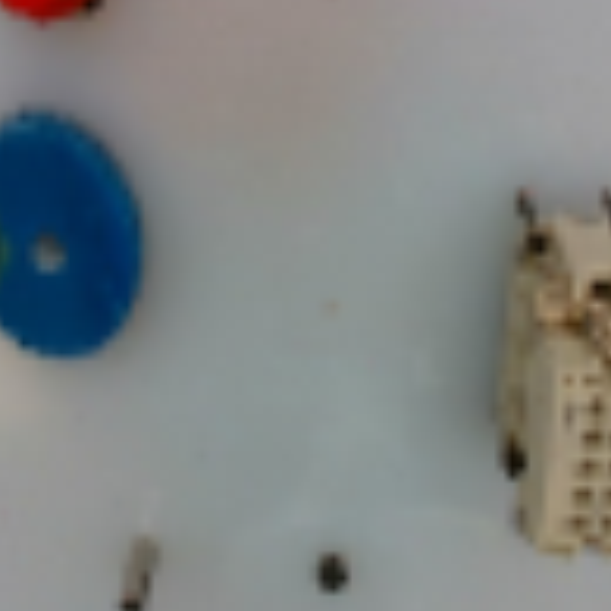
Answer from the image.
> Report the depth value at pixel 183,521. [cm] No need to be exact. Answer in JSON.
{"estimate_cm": 29}
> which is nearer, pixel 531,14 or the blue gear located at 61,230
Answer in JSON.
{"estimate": "pixel 531,14"}
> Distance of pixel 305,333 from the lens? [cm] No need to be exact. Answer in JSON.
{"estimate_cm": 25}
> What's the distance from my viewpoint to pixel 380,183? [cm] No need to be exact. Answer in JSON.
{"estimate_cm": 23}
